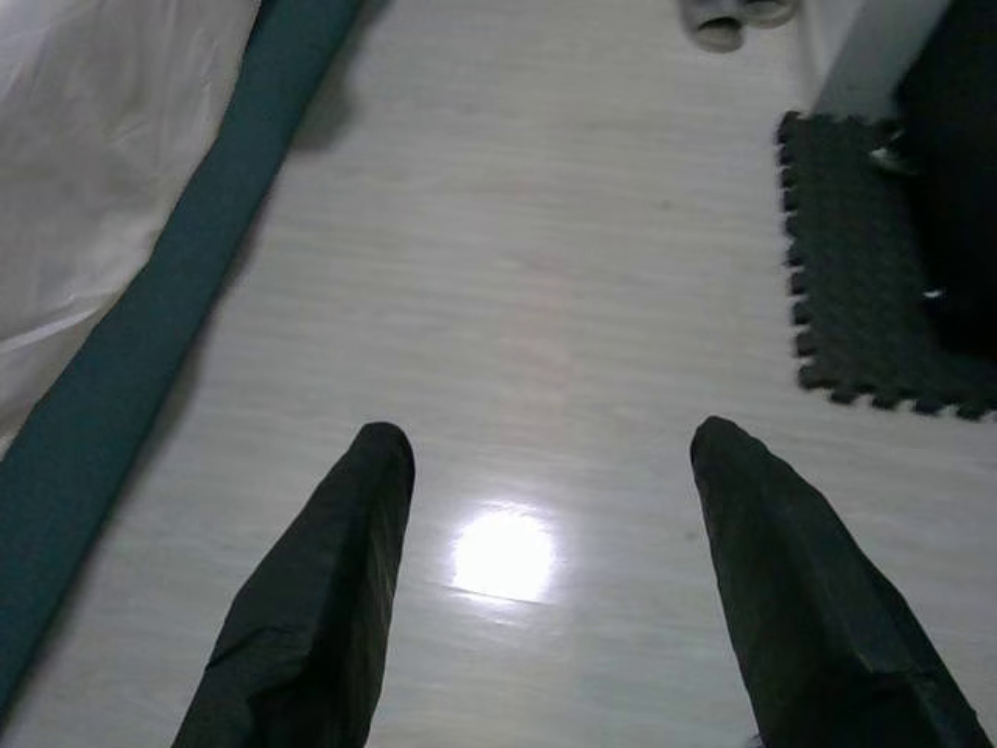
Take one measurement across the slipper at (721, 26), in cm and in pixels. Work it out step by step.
Actual span ≈ 11.7 cm
Edge pixels: (684, 26), (742, 26)
Span in the image = 742 − 684 = 58 px
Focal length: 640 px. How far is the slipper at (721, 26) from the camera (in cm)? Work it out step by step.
Depth = focal length × actual span / span in the image = 640 × 11.7 / 58 = 129.1 cm
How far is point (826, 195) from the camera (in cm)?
95.4
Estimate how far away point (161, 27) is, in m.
0.721
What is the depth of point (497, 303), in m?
0.888
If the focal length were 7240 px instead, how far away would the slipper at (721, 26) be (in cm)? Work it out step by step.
Depth = focal length × actual span / span in the image = 7240 × 11.7 / 58 = 1460.5 cm
